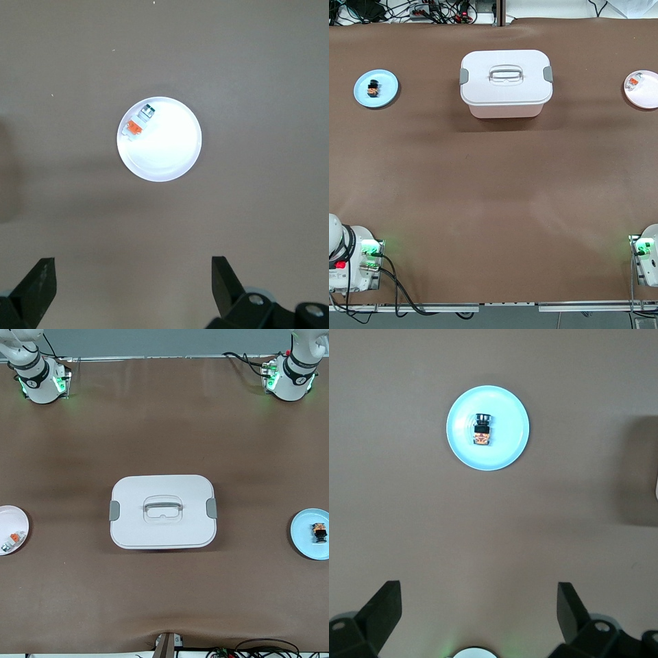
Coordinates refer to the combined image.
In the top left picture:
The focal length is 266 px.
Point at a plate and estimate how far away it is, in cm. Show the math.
Location: (170, 147)
Edges: (159, 96), (159, 182)
Apparent span = 182 − 96 = 86 px
Physical span ≈ 18.6 cm
Distance = focal length × physical span ÷ apparent span = 266 × 18.6 ÷ 86 = 57.5 cm
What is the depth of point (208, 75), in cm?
57.0
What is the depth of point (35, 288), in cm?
12.3
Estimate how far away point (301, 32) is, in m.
0.551
